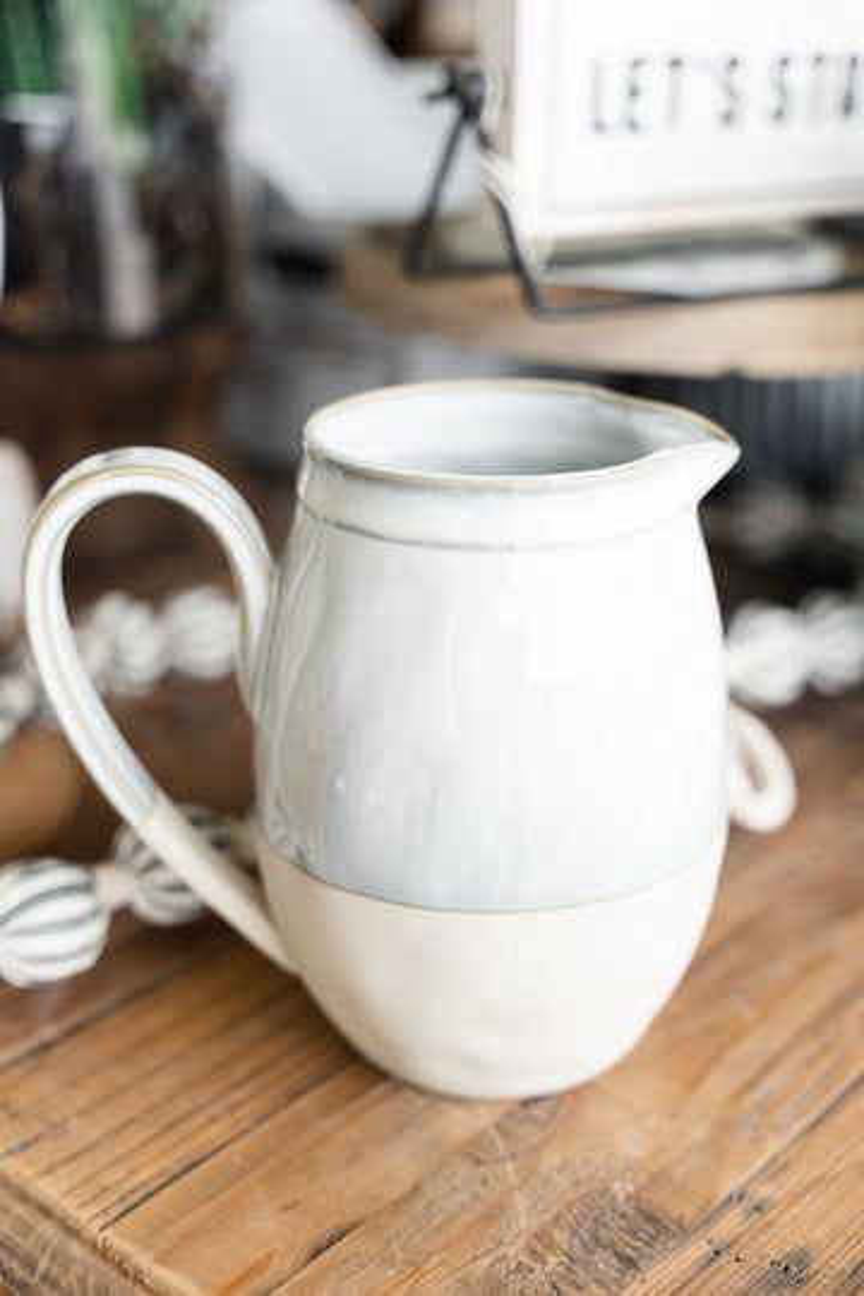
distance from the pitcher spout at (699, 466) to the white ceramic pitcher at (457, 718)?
9.6 cm
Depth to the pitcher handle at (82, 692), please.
59.1 cm
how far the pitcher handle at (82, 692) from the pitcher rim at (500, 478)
14.6 cm
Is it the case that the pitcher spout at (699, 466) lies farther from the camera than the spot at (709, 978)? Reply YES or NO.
NO
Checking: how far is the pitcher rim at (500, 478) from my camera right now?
52.7 cm
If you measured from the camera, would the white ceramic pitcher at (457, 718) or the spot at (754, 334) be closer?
the white ceramic pitcher at (457, 718)
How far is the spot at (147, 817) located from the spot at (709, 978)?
20.3 cm
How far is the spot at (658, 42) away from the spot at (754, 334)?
11.1 cm
